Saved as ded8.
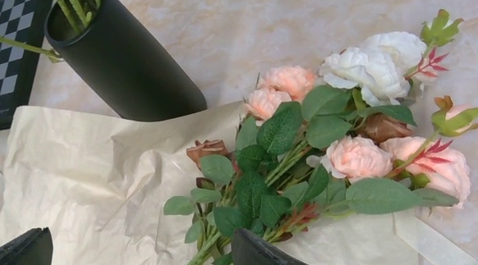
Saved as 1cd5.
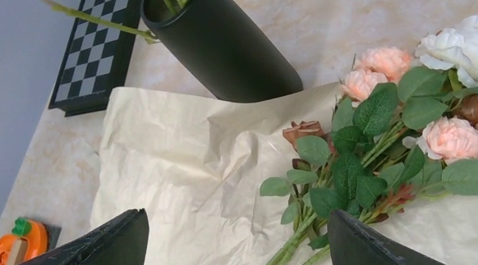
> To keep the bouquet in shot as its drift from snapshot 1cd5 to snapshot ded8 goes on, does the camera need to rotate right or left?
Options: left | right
left
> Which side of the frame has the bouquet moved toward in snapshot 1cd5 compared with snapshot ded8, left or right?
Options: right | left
right
